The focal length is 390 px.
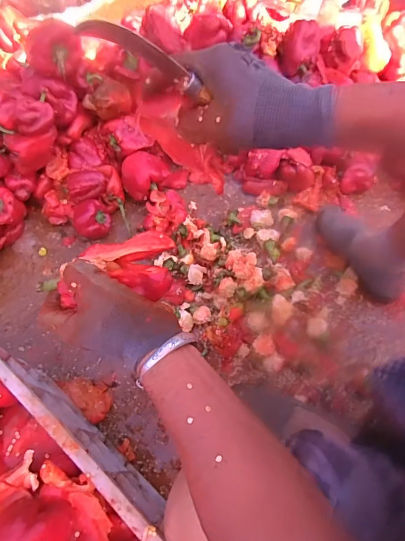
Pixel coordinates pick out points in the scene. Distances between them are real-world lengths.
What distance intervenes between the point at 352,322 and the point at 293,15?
0.72 metres

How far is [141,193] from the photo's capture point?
2.948 feet

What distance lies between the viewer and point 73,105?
2.863 feet

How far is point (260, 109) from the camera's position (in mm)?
312

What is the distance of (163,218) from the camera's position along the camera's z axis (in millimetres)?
894

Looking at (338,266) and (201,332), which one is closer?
(201,332)

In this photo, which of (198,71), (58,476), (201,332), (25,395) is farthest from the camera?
(201,332)

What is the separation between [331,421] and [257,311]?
0.24 meters

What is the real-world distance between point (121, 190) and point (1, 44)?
0.72 metres

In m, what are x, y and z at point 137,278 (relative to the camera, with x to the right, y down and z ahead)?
(-0.059, 0.009, 0.354)

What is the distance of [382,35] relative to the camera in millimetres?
1041

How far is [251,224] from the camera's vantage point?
881mm

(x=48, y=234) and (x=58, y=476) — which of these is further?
(x=48, y=234)

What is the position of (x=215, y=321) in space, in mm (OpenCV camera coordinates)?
(27, 106, 797)

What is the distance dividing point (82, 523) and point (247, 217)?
27.64 inches

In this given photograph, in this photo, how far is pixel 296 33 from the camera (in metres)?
0.91

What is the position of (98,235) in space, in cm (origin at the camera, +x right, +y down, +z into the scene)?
(-23.4, -7.6, 87.9)

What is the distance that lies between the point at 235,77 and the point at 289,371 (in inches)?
23.00

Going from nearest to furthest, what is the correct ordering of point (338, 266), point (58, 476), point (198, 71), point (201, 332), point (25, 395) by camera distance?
point (198, 71), point (58, 476), point (25, 395), point (201, 332), point (338, 266)

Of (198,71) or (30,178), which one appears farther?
(30,178)

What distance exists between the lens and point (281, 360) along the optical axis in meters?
0.75

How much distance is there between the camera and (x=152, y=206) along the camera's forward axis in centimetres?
89.7

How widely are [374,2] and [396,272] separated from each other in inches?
35.14
